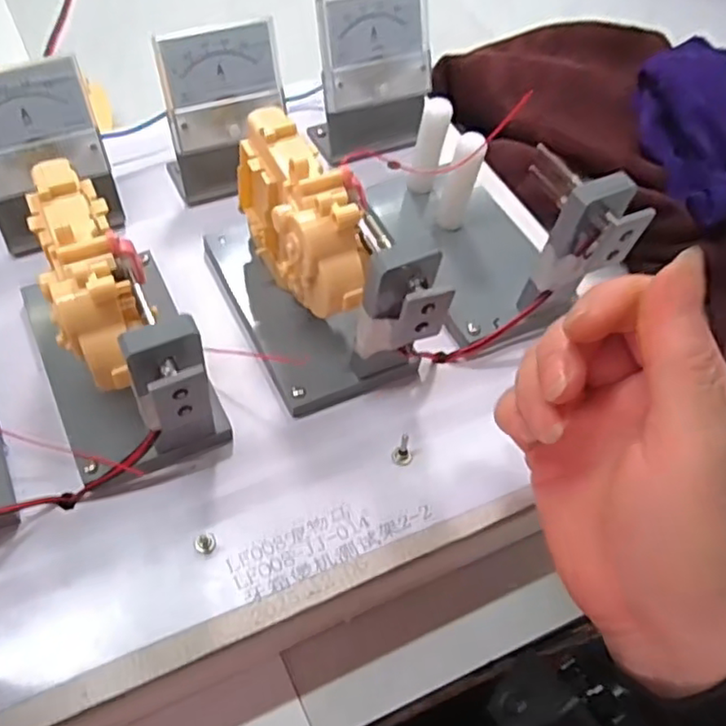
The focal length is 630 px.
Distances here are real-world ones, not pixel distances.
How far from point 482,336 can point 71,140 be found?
9.05 inches

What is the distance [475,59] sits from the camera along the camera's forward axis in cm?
48.6

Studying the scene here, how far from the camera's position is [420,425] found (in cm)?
30.2

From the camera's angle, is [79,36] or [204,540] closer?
[204,540]

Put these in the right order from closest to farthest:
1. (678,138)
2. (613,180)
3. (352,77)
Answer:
(613,180) → (352,77) → (678,138)

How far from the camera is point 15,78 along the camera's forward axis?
0.304 meters

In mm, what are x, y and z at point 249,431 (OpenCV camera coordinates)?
(-54, 33, 289)

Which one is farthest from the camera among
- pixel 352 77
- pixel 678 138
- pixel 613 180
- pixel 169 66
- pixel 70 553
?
pixel 678 138

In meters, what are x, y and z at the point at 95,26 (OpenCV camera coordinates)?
(-0.239, -0.294, 0.569)

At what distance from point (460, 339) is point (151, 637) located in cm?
20.3

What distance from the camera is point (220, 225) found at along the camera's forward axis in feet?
1.192

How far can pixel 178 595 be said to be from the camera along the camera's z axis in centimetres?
23.9

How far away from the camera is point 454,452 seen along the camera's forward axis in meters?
0.296

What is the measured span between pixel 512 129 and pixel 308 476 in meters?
0.317

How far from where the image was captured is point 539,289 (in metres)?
0.321

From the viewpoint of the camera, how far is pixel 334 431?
295mm

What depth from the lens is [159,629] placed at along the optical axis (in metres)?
0.233

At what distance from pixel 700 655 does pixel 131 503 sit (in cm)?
21.7

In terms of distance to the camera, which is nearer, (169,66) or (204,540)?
(204,540)

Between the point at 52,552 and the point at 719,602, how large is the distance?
241mm

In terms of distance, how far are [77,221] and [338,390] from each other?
0.438ft

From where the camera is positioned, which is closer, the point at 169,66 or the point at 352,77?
the point at 169,66

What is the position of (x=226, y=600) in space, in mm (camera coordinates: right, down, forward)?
(-56, 96, 241)
